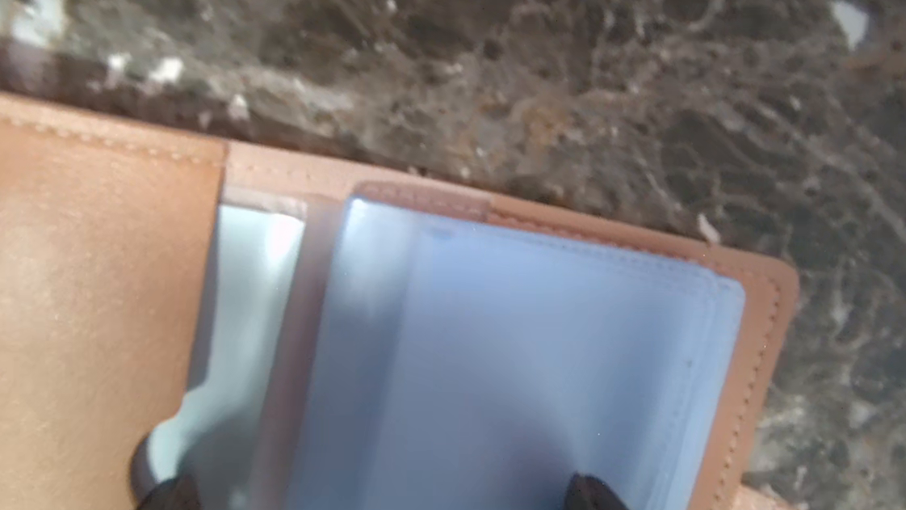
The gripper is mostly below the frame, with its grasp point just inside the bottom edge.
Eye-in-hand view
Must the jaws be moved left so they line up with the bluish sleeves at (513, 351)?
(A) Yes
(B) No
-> B
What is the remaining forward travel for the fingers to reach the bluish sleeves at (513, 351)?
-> 11 millimetres.
